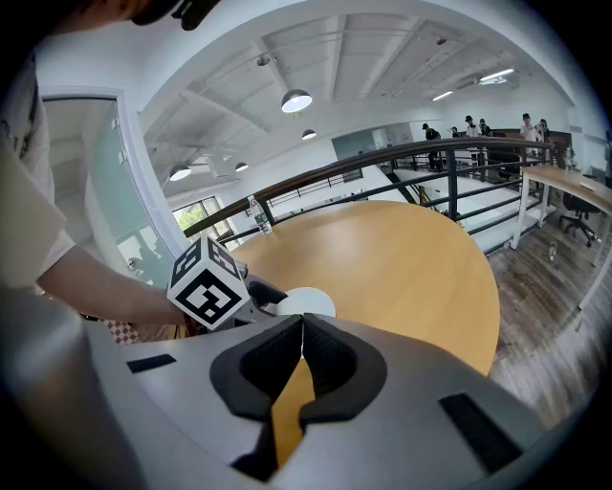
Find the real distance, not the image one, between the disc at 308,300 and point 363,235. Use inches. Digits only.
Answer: 10.5
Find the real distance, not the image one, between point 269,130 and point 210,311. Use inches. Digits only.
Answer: 264.9
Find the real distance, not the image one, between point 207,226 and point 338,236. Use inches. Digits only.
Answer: 41.5
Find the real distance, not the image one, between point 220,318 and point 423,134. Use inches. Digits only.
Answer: 326.7
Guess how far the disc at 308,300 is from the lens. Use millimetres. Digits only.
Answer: 267
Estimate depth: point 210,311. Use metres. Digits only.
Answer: 0.131
